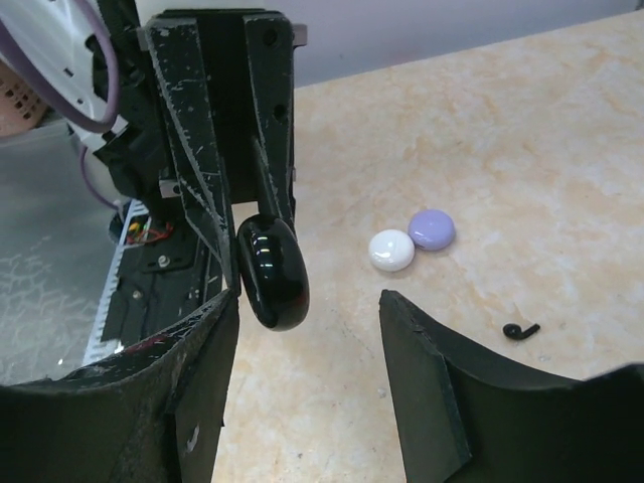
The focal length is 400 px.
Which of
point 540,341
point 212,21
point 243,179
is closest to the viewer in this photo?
point 212,21

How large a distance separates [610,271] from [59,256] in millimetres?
660

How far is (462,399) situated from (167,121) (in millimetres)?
173

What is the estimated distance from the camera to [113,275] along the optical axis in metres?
0.497

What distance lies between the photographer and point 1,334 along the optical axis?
1.559 ft

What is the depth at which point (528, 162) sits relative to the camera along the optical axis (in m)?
0.475

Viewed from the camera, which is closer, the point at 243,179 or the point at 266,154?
the point at 266,154

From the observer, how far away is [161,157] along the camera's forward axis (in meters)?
0.430

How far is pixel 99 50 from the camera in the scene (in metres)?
0.280

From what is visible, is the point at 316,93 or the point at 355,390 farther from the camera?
the point at 316,93

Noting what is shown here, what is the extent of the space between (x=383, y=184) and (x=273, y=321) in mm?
382

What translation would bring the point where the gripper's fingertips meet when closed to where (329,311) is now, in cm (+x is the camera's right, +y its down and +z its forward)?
(1.2, 5.0, 26.5)

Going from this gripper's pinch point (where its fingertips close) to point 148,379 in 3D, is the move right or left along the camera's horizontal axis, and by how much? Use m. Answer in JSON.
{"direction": "left", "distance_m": 0.027}

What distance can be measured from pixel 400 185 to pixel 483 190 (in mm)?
97

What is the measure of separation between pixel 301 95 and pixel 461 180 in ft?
1.044

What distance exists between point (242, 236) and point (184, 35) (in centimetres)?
8.9

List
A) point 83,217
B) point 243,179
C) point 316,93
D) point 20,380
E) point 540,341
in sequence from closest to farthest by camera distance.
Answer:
point 243,179 < point 540,341 < point 20,380 < point 83,217 < point 316,93

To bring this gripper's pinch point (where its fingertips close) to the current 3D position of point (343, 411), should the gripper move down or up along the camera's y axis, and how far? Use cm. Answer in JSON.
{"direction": "down", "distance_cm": 13.0}

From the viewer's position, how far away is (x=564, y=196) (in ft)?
1.432

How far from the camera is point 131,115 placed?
30.9 cm

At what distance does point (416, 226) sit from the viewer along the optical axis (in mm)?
429

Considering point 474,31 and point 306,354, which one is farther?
point 474,31

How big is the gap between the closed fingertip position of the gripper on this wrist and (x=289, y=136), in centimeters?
8.1

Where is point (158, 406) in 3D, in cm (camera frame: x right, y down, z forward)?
(-3.0, 3.0, 7.2)

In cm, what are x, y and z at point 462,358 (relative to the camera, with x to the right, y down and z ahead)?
(3.0, 2.4, 8.4)

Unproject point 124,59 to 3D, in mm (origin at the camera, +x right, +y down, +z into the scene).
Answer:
(-140, -131, 277)

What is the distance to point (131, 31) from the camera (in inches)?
10.05
